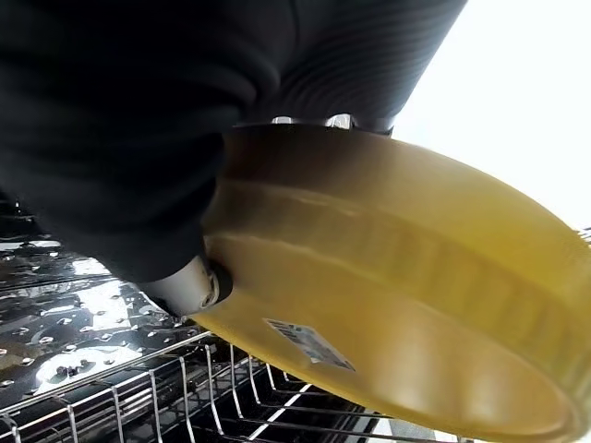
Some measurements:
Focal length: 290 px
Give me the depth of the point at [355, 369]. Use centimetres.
The point at [355, 369] has a depth from the camera of 16.2 centimetres.
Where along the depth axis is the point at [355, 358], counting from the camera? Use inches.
In this image, the depth of the point at [355, 358] is roughly 5.6 inches.
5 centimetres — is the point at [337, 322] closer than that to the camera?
No.
